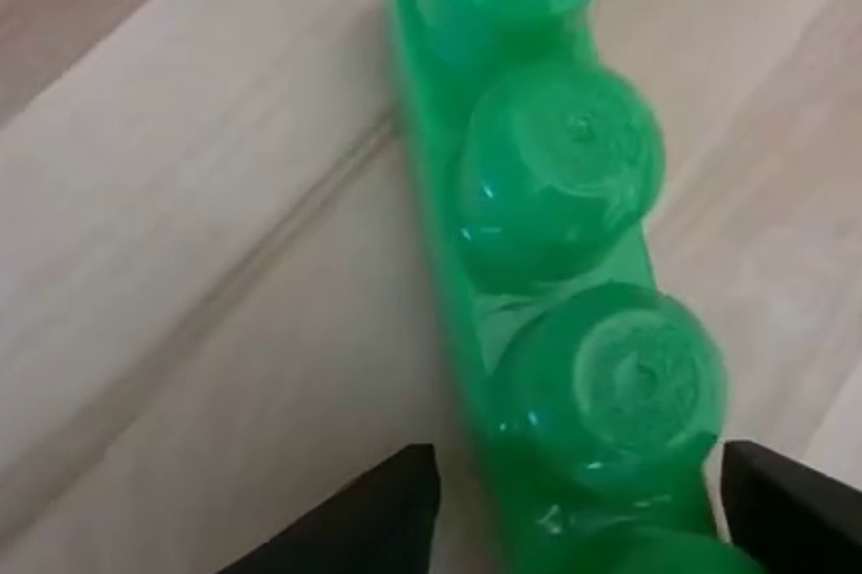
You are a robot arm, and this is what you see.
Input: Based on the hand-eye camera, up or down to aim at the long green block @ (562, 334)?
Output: Up
